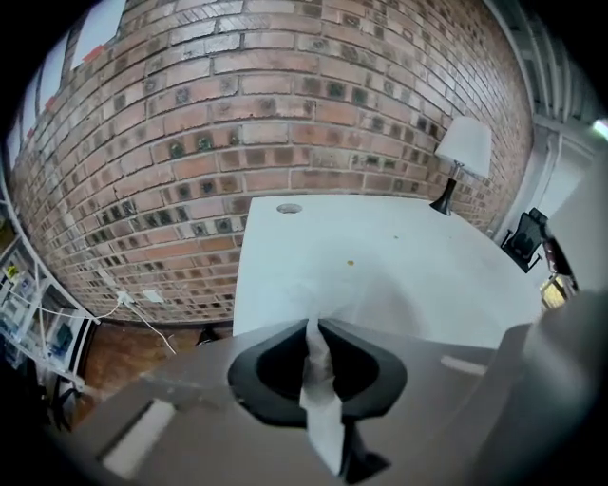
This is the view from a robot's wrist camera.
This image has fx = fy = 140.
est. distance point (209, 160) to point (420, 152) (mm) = 678
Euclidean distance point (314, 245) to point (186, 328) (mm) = 1070
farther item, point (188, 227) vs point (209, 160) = point (188, 227)
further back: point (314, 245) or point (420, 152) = point (420, 152)
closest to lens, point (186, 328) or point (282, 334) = point (282, 334)
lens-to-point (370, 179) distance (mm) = 426
